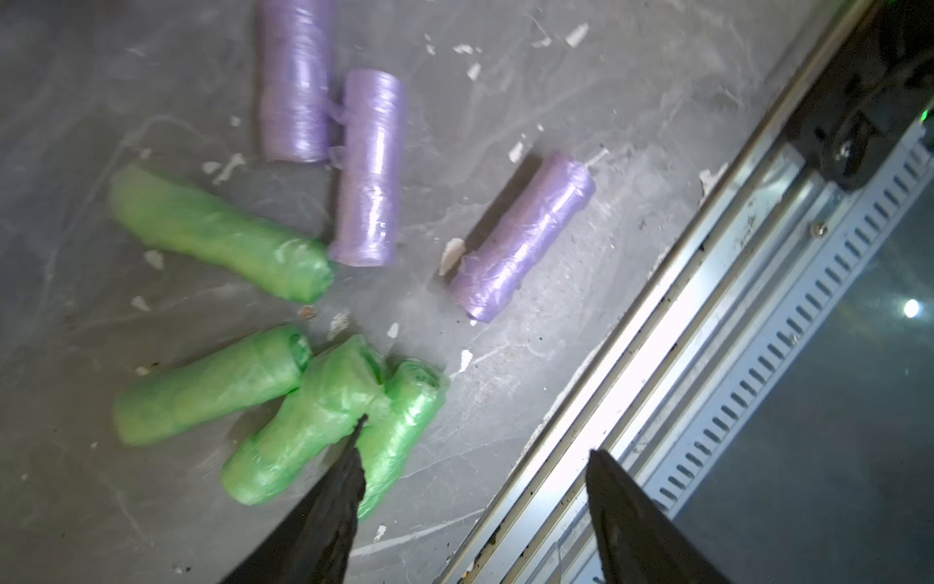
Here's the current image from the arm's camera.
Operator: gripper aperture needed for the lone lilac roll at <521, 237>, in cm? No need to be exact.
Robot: 3cm
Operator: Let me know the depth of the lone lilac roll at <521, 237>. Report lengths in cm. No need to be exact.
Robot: 19cm
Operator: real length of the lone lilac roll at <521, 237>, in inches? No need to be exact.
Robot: 4in
